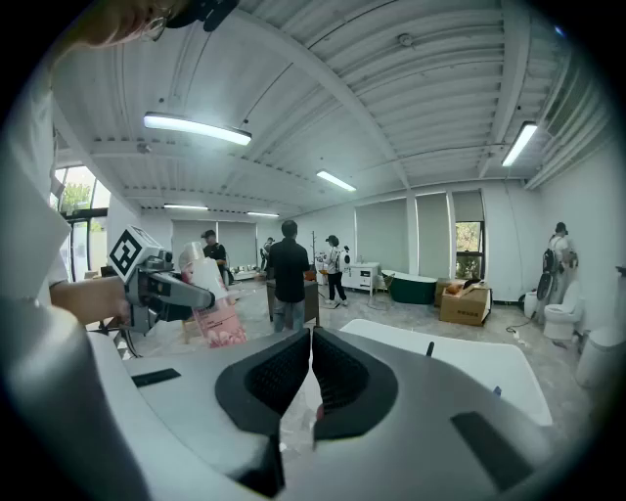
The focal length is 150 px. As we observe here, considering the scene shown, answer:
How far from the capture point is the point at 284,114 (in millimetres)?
1437

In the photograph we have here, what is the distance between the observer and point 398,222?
3759mm

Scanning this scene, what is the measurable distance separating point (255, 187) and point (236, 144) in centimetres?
165.7

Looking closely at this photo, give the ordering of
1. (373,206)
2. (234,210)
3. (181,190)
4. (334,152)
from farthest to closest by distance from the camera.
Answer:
1. (234,210)
2. (373,206)
3. (181,190)
4. (334,152)

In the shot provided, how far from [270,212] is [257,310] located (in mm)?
3431

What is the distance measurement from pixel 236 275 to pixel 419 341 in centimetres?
588.6

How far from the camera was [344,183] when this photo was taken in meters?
2.819

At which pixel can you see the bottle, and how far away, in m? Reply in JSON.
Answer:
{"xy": [221, 325], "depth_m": 0.199}

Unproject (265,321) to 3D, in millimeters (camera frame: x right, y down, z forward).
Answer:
(-907, 1340, 2542)

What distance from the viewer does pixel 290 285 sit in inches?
66.96

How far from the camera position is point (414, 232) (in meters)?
3.500

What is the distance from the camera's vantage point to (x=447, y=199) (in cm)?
286.2

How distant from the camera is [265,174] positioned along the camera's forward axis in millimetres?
2611

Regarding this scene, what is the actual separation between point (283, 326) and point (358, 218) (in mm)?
3783

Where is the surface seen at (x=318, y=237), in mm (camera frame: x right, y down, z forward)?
(166, -474, 5381)

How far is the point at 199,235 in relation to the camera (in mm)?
4580

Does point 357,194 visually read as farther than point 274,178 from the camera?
Yes

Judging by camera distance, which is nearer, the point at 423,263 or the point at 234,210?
the point at 423,263
